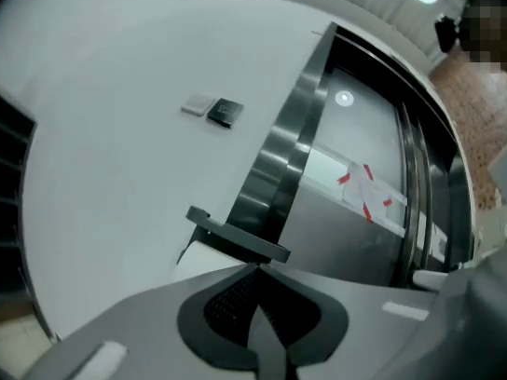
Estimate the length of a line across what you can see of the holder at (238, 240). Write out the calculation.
True span ≈ 16.4 cm
Edge pixels: (187, 212), (287, 259)
Span in the image = √((287 − 187)² + (259 − 212)²) = 110 px
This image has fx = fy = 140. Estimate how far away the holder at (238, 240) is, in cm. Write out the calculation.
Distance from the camera = focal length × true span ÷ span in the image = 140 × 16.4 ÷ 110 = 20.9 cm
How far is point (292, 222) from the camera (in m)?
0.526
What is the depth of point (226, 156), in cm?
36.7
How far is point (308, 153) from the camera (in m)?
0.585
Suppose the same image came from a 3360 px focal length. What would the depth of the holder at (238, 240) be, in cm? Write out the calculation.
Distance from the camera = focal length × true span ÷ span in the image = 3360 × 16.4 ÷ 110 = 500.9 cm
